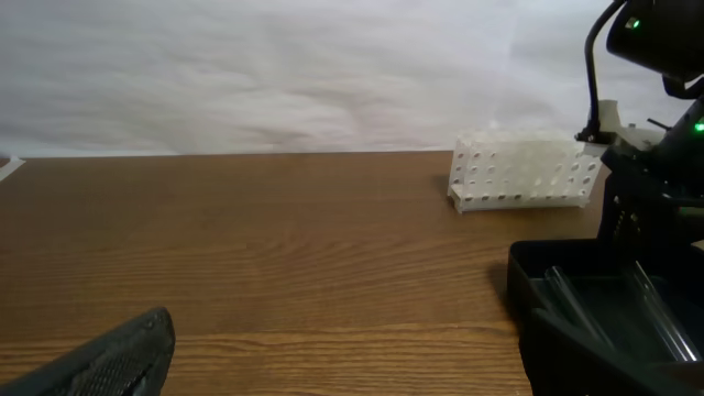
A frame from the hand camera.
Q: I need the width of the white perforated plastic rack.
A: 9.9 cm.
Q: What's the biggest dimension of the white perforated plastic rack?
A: 18.8 cm.
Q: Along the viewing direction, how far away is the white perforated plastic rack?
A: 44.8 cm.
